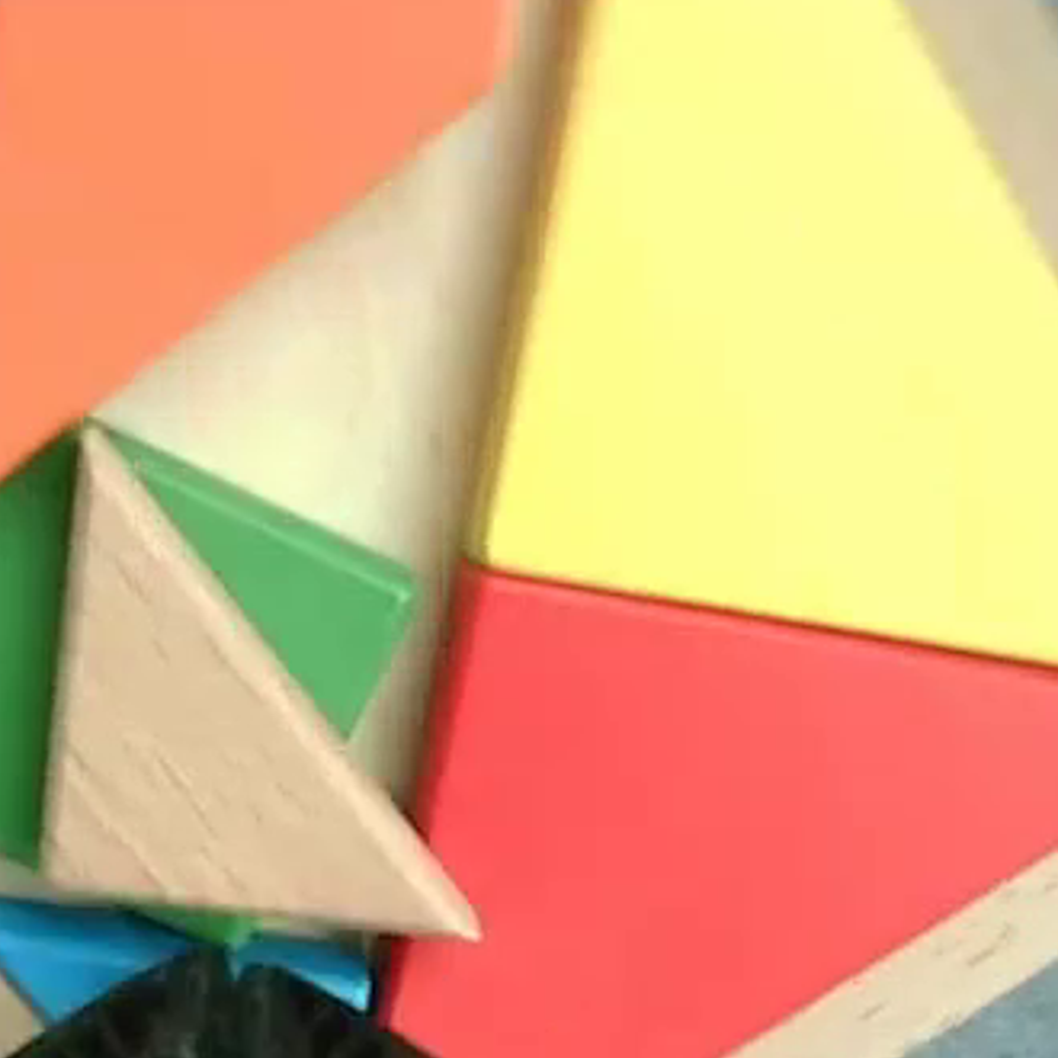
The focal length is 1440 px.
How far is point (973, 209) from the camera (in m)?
0.109
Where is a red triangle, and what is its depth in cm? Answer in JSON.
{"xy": [742, 854], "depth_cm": 12.0}
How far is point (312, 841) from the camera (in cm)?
10.7
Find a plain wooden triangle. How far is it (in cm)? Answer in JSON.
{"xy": [197, 758], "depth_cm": 10.5}
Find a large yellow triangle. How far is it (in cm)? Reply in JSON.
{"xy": [831, 338], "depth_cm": 11.1}
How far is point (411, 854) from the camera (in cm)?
11.0
